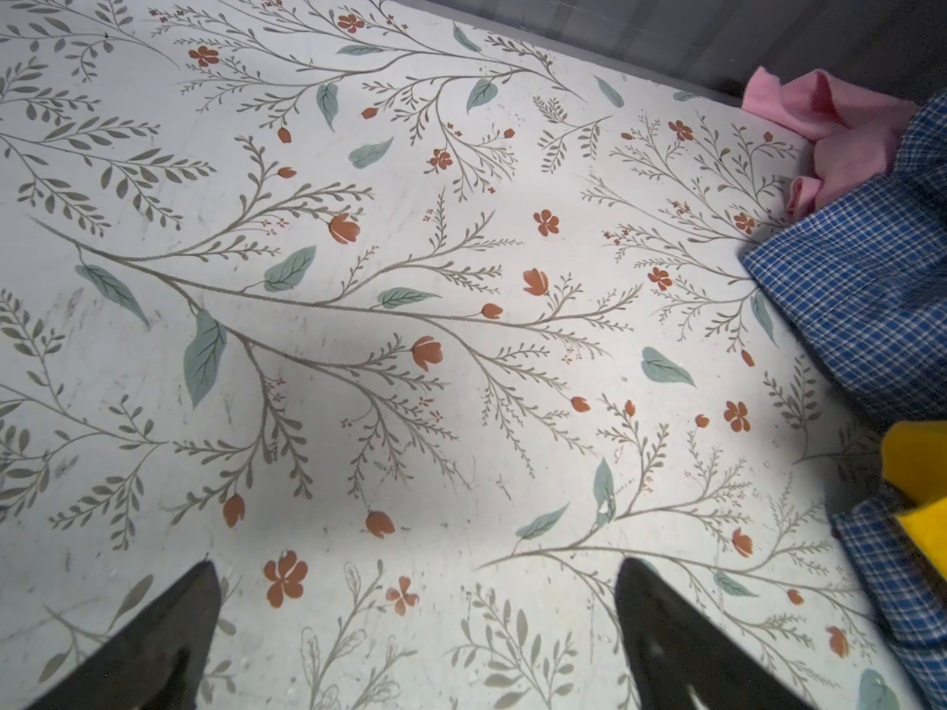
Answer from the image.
> Pushed sideways the short way to the frame's border, which border does the blue checked garment at (887, 553) hit, left or right?
(1) left (2) right
(2)
> Is the blue checked garment at (887, 553) farther from the left or right edge of the photo?
(1) right (2) left
(2)
> Would panning the wrist camera slightly right bring the cloth at (867, 129) nearer the image centre?
(1) no (2) yes
(2)
